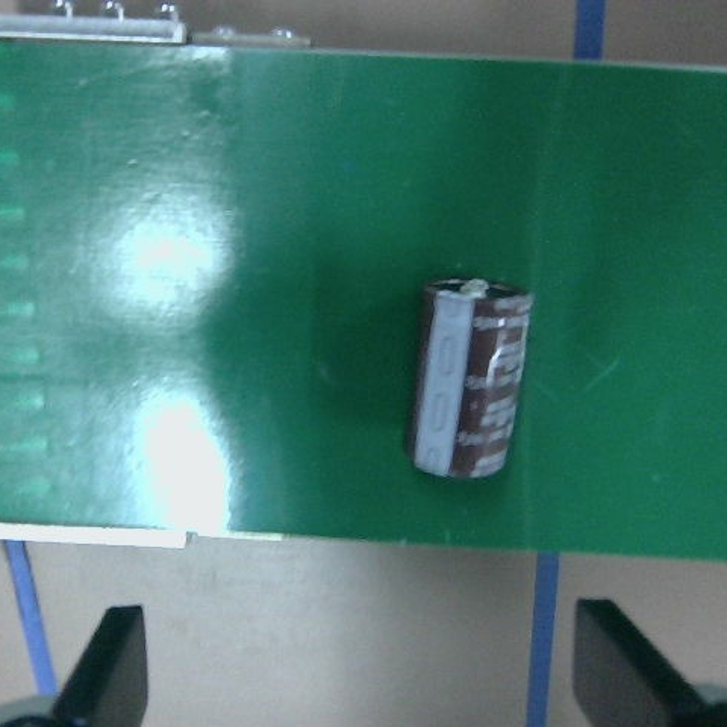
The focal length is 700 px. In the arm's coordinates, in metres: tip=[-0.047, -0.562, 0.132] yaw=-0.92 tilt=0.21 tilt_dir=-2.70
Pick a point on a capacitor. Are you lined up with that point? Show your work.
Capacitor: at (474, 318)
Spot straight below the gripper: (347, 483)
Offset right in the picture ≈ 0.035 m
Offset up in the picture ≈ 0.056 m
Picture right, in the arm's axes = (cos(yaw), sin(yaw)) = (cos(-0.92), sin(-0.92)) = (0.606, -0.796)
Picture up, in the arm's axes = (-sin(yaw), cos(yaw)) = (0.796, 0.606)
Move = offset right * picture right + offset up * picture up = 0.035 * (0.606, -0.796) + 0.056 * (0.796, 0.606) = (0.066, 0.006) m
Target = tip + move = (-0.047, -0.562) + (0.066, 0.006) = (0.019, -0.556) m
Distance to move = sqrt(0.066^2 + 0.006^2) = 0.066 m
Lined up (within 0.02 m)? 0.066 >= 0.02, so no
